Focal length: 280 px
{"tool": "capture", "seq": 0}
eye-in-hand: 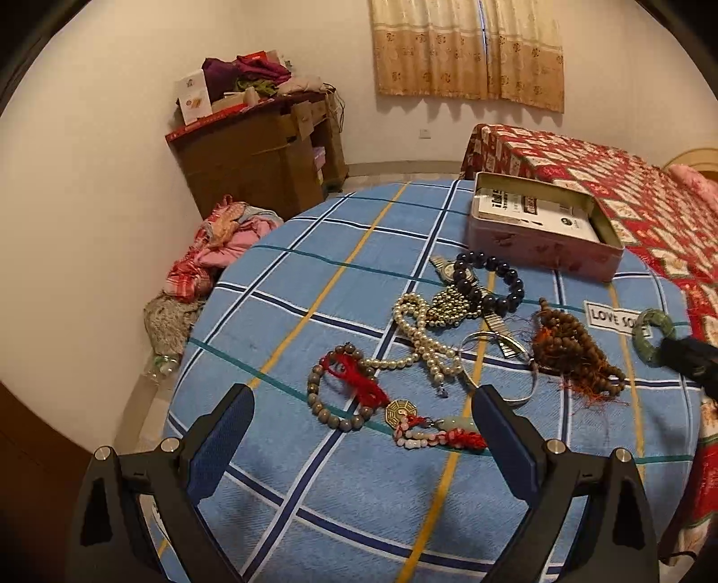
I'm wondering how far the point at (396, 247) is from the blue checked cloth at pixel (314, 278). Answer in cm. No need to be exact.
10 centimeters or so.
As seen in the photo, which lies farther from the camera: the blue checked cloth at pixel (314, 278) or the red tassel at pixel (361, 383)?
Looks like the blue checked cloth.
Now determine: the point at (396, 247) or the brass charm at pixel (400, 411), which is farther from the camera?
That would be the point at (396, 247).
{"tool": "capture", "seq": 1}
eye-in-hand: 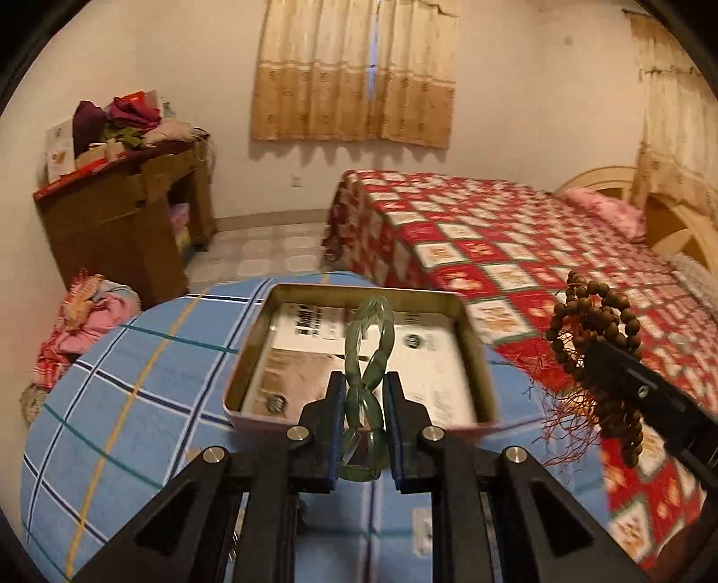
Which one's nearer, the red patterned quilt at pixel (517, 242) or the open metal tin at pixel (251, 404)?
Closer: the open metal tin
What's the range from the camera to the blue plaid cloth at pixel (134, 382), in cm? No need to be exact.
Approximately 20 centimeters.
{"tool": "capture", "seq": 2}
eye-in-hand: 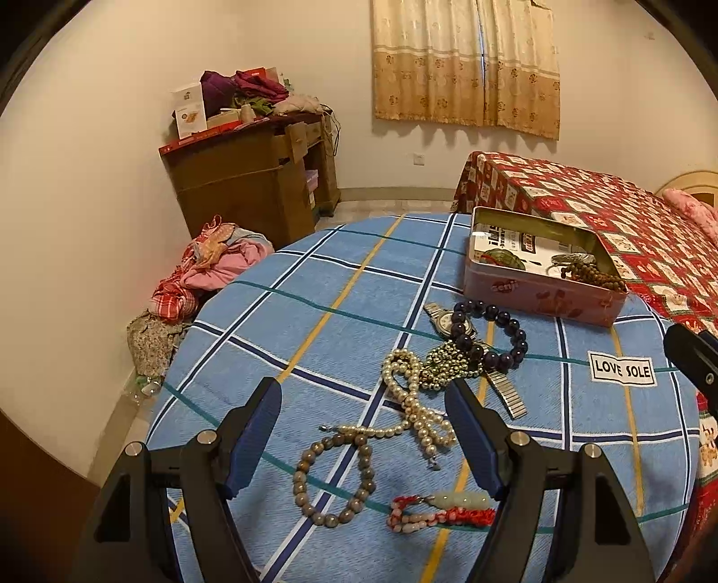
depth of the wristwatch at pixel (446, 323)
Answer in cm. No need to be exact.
The camera is 25 centimeters from the wristwatch at pixel (446, 323).
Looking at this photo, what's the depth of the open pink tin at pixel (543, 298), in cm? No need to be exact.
I'd say 24 centimeters.
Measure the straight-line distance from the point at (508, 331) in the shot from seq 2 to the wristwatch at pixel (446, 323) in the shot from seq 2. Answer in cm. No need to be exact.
The distance is about 6 centimeters.
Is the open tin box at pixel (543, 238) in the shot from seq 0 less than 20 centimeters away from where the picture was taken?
No
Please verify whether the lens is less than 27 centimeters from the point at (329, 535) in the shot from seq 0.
Yes
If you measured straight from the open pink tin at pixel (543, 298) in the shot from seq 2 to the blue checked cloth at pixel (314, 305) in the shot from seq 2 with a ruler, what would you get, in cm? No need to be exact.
~24 centimeters
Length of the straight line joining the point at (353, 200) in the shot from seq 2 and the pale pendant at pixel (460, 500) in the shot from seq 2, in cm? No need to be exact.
They're about 229 centimeters apart.
